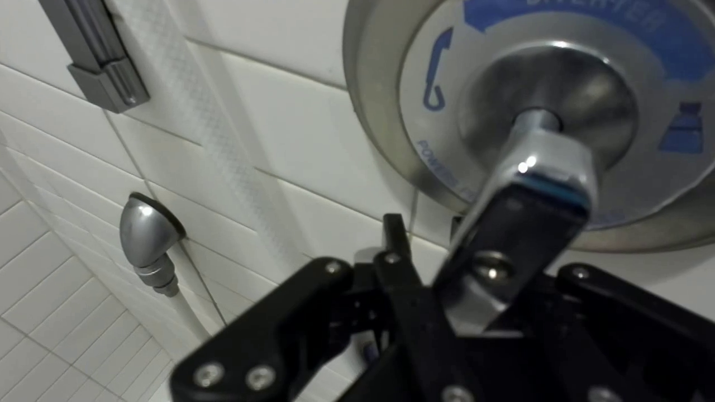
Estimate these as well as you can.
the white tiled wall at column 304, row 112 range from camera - 7.3 in.
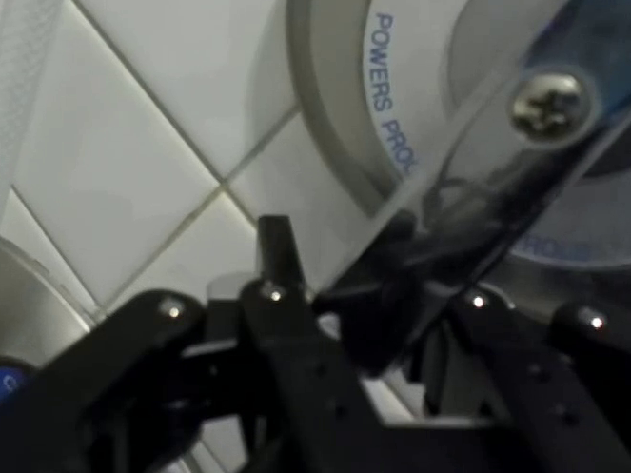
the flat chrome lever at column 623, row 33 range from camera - 4.3 in.
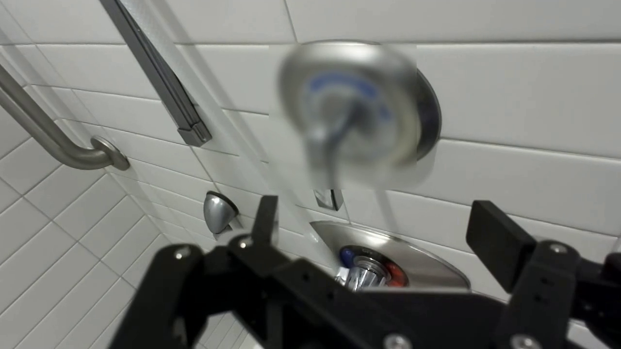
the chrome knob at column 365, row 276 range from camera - 17.5 in.
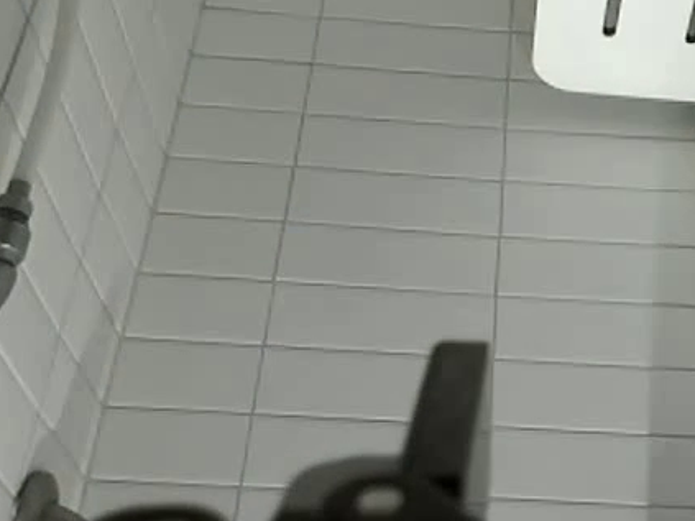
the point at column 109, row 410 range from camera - 48.8 in.
